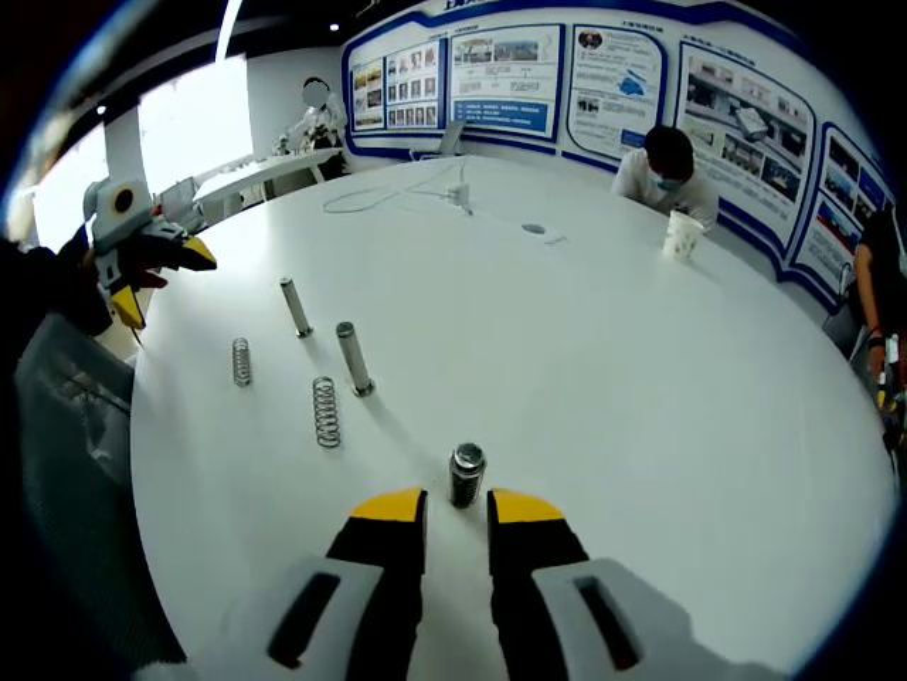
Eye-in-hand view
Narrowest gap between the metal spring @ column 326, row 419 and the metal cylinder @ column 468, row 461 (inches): 3.2 inches
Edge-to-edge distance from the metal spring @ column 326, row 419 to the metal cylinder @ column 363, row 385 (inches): 0.5 inches
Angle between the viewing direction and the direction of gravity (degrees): 47 deg
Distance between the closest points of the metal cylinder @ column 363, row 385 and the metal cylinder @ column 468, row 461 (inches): 3.6 inches
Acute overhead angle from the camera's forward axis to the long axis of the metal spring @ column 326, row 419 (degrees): 20 deg
